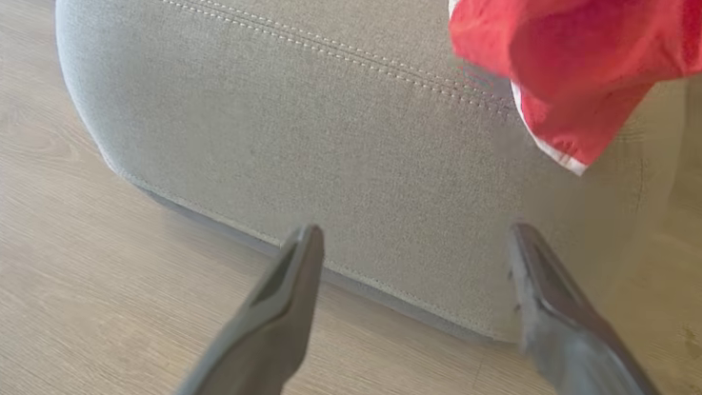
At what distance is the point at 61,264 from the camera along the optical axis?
23.52 inches

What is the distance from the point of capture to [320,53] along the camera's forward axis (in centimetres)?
33.0

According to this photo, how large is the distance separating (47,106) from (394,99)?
694 mm

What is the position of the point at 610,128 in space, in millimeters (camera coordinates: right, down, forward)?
(140, -38, 233)

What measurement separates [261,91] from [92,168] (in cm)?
44.8

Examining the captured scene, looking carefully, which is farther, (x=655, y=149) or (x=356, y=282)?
(x=356, y=282)

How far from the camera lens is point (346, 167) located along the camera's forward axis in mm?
361

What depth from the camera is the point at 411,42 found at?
31.3cm

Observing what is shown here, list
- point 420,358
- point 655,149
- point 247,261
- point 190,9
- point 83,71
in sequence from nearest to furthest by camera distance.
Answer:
point 655,149, point 190,9, point 83,71, point 420,358, point 247,261

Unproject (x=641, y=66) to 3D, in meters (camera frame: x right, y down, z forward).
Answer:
(0.130, -0.060, 0.189)

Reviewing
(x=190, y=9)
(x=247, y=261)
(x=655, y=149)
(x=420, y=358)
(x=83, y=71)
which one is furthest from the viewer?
(x=247, y=261)

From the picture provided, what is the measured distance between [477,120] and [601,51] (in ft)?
0.348

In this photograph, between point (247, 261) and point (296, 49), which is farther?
point (247, 261)

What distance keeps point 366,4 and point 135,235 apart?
0.445 meters

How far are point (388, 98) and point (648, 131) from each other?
182 mm

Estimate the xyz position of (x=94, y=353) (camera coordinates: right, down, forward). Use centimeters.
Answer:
(-26.1, 16.1, 52.4)

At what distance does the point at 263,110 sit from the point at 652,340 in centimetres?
52.7

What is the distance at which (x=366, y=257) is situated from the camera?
41.9 centimetres

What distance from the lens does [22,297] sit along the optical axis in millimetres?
567

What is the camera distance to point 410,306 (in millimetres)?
470

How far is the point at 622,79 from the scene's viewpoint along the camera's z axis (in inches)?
7.74

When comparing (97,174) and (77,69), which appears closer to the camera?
(77,69)

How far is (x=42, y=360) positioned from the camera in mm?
519
